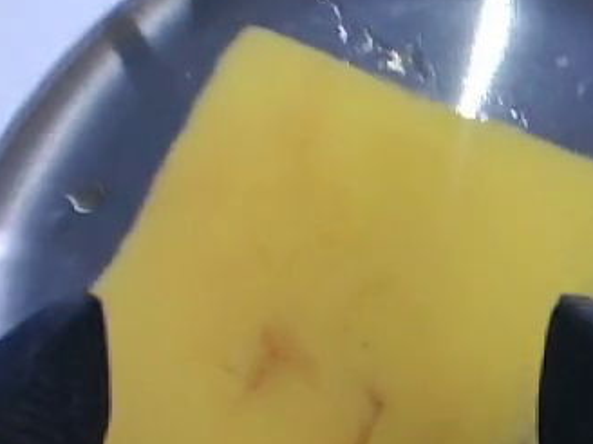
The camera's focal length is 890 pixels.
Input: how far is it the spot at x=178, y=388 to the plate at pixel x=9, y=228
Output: about 5in
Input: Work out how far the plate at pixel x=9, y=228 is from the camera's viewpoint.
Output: about 11in
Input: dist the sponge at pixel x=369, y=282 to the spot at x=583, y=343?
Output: about 3in
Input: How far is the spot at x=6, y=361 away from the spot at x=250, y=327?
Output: about 3in
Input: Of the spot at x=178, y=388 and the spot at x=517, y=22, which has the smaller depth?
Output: the spot at x=178, y=388
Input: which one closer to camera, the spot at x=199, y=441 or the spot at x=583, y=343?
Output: the spot at x=583, y=343
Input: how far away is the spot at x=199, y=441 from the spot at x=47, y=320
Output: about 3in
